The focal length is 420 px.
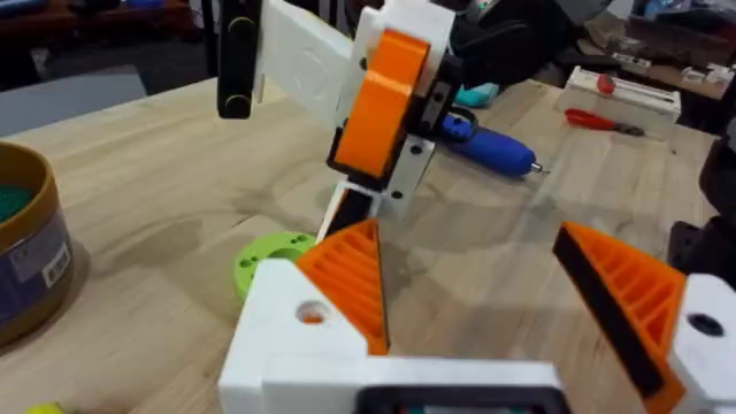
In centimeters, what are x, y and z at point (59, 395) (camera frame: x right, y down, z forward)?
(-19.6, 11.8, 26.8)

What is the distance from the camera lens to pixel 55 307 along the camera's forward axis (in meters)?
0.305

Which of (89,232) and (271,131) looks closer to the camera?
(89,232)

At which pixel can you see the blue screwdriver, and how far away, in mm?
(490, 146), 532 mm

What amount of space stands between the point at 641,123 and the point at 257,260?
0.666m

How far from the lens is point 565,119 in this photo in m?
0.717

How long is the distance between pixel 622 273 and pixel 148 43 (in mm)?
3061

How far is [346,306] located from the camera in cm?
11.4

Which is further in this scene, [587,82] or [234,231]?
[587,82]

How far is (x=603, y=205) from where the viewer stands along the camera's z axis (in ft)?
1.705

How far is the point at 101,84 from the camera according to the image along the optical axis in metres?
1.284

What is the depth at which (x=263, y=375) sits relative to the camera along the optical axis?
0.086 metres

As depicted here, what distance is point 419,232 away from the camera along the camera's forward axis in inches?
17.12

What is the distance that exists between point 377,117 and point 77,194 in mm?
377

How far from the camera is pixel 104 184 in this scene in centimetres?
43.5

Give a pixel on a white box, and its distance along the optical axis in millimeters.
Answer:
(622,94), 679 millimeters

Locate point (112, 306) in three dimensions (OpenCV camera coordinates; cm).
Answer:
(-19.5, 7.4, 32.3)

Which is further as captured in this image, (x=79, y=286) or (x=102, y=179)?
(x=102, y=179)

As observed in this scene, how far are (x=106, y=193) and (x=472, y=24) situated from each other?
379 mm

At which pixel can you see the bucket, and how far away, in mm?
(24, 259), 261 mm
